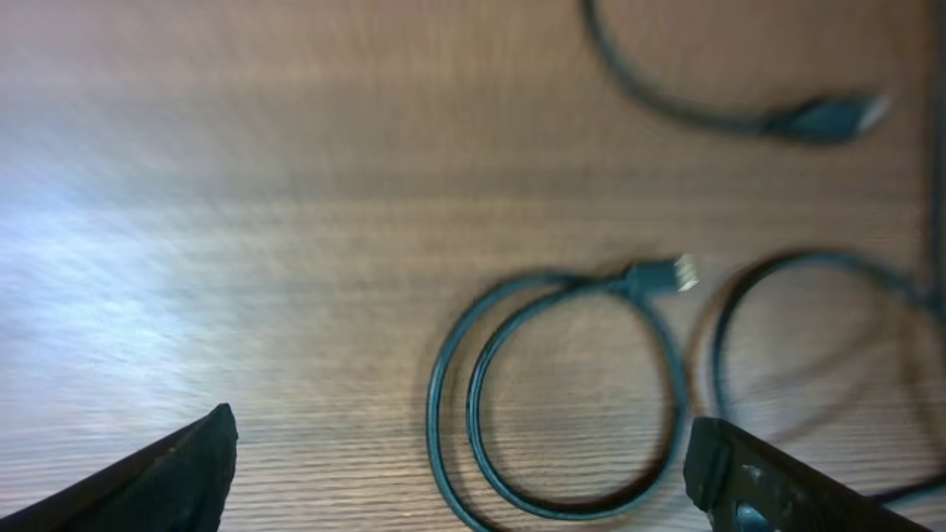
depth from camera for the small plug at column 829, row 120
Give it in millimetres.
It's 230 mm away.
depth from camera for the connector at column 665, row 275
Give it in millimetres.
It's 212 mm away.
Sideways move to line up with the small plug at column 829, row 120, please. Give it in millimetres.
174 mm right or so.
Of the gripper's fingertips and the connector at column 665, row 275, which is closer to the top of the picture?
The connector at column 665, row 275 is nearer the top of the picture than the gripper's fingertips.
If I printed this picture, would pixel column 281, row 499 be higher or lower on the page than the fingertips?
In the picture, pixel column 281, row 499 appears lower than the fingertips.
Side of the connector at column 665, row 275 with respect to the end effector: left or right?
I'd say right.
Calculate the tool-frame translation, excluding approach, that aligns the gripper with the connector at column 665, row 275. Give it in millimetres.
Move the gripper 87 mm right and 21 mm down.
